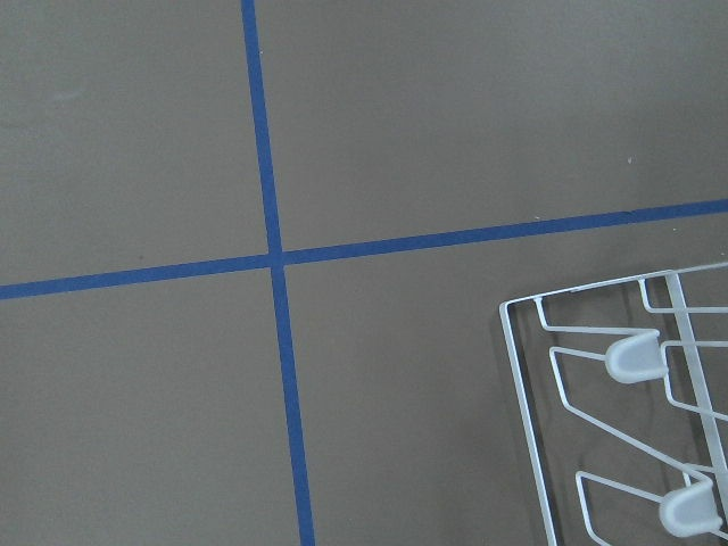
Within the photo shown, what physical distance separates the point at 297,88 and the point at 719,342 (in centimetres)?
35.7

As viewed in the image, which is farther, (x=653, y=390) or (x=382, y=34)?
(x=382, y=34)

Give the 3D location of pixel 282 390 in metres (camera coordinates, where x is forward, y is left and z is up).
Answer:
(0.383, 0.059, -0.084)

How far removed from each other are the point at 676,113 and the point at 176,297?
0.41 m

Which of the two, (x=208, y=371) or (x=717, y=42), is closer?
(x=208, y=371)

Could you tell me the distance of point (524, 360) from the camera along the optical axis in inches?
15.31

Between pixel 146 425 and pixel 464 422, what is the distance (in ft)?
0.75

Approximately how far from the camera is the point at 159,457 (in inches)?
14.75

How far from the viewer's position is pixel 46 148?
397mm

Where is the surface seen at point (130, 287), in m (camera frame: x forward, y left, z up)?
(0.387, 0.171, -0.009)

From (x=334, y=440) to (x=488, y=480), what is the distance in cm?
11.4

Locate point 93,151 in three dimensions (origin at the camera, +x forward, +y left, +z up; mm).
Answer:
(398, 204, 93)

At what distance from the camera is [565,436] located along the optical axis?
384 millimetres

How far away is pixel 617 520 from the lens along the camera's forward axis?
0.38 metres

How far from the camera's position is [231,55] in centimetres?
40.9

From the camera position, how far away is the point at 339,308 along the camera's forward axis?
390mm

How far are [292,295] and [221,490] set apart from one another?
14.7 cm

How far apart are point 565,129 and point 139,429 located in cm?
39.0

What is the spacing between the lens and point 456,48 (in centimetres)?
41.5

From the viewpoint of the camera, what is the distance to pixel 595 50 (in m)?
0.42

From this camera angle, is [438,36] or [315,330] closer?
[315,330]
